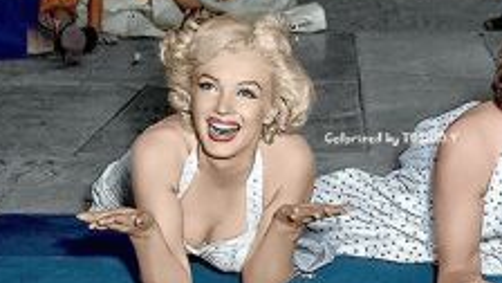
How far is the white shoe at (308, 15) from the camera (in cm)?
815.6
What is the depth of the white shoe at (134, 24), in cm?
800.8
